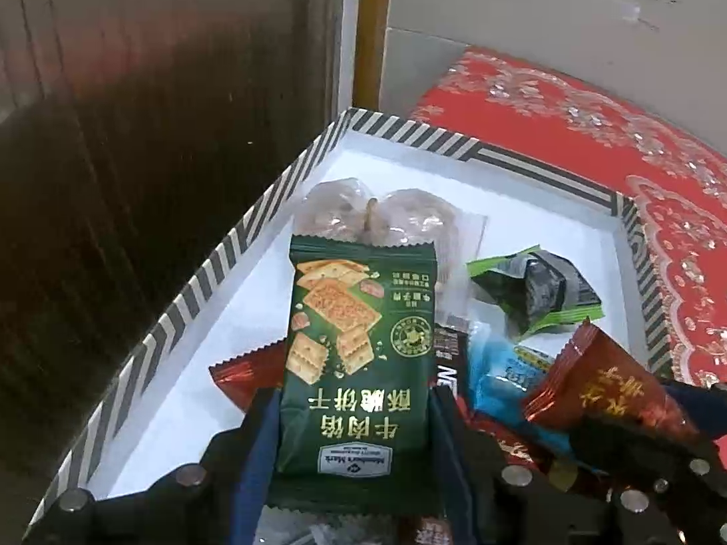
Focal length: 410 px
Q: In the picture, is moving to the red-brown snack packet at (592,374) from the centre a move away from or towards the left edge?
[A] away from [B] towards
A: [A]
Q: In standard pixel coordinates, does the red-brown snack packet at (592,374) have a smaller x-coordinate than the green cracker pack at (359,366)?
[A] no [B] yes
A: [A]
